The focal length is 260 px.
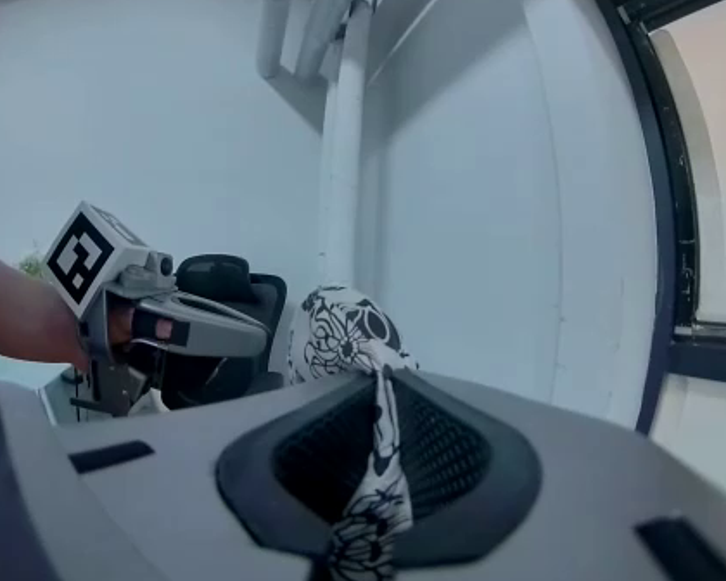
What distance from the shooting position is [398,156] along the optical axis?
828mm

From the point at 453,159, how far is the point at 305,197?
81.6 cm

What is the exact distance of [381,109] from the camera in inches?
37.28

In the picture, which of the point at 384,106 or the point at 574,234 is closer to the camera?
the point at 574,234

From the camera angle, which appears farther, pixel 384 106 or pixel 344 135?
pixel 384 106

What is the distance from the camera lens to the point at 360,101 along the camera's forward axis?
2.292ft

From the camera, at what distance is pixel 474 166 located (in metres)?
0.507

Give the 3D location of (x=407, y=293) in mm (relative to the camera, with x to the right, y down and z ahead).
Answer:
(139, 10, 819)

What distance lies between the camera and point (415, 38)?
2.160ft

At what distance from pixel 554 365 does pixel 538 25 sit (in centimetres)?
61.7

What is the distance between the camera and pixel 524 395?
1.391 feet

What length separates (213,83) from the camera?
931mm

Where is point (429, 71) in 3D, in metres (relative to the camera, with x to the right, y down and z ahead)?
(0.199, -0.665, 0.613)

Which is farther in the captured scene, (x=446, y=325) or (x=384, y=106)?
(x=384, y=106)

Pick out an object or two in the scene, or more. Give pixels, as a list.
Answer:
- fabric (375, 502)

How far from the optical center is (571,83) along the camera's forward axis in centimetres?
25.3

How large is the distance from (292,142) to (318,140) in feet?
0.436

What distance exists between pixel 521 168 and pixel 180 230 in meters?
1.259
